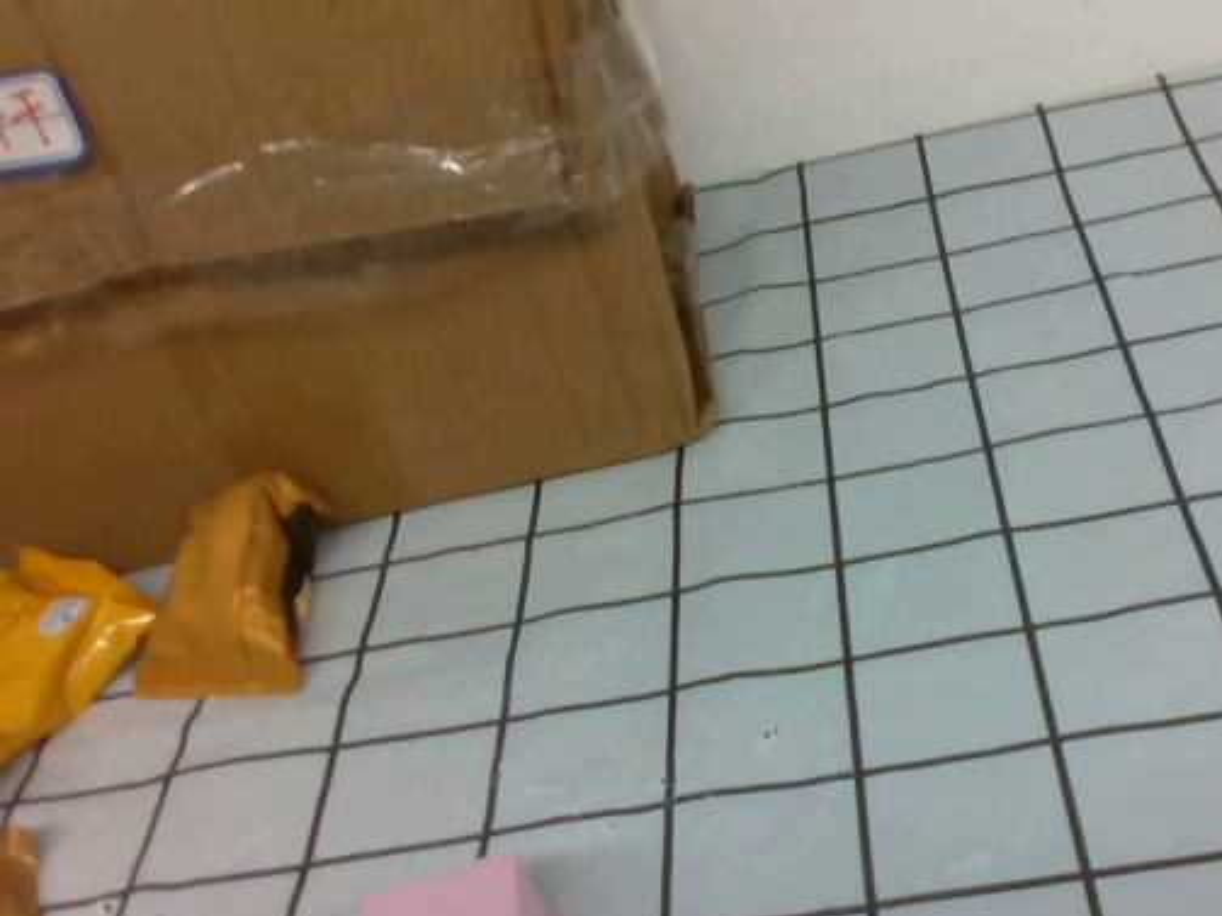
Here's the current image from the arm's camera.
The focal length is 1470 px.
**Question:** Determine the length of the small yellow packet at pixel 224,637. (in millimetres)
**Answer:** Approximately 66 mm.

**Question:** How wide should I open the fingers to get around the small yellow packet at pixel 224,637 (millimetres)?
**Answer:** Somewhere near 40 mm.

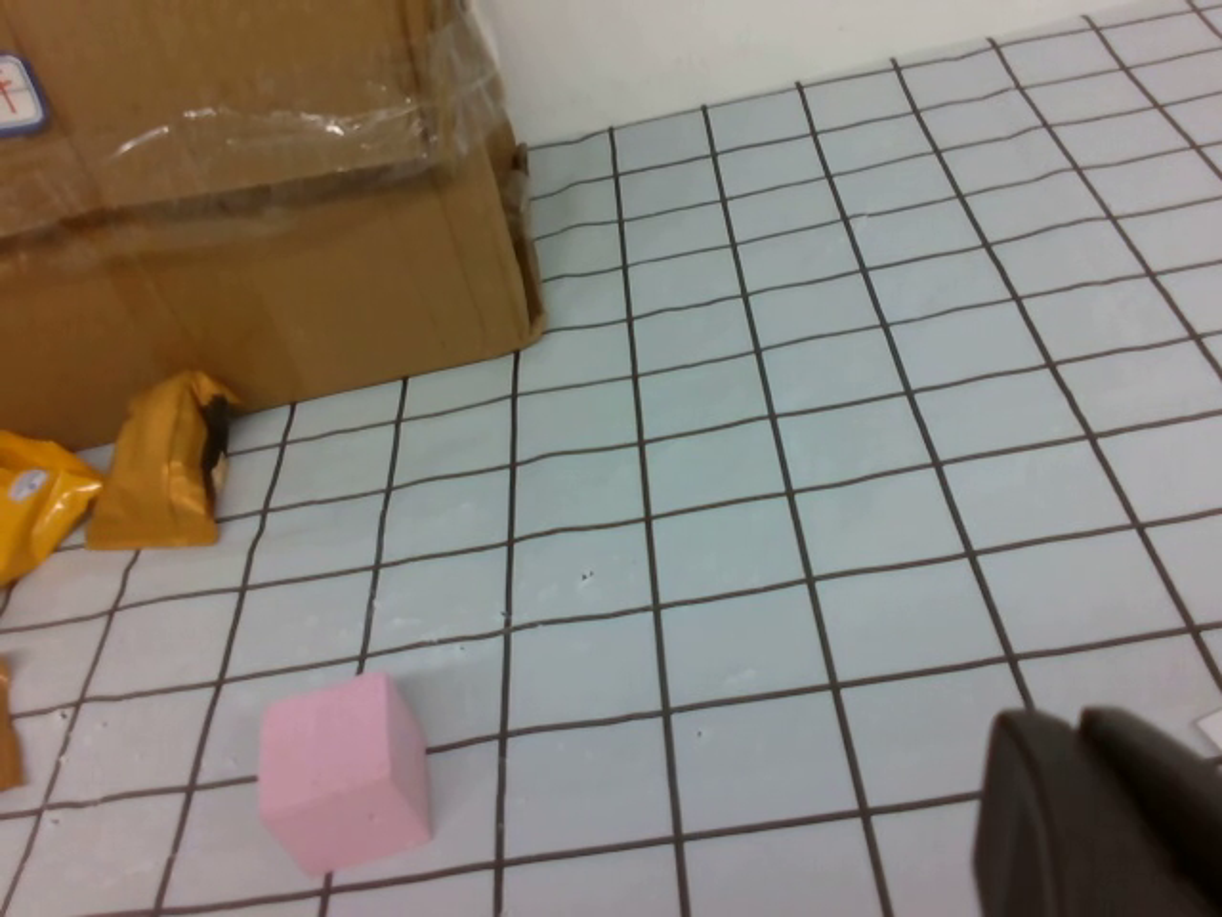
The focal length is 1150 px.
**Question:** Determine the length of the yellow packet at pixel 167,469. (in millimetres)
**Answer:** Approximately 67 mm.

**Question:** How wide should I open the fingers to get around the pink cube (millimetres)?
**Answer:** Somewhere near 51 mm.

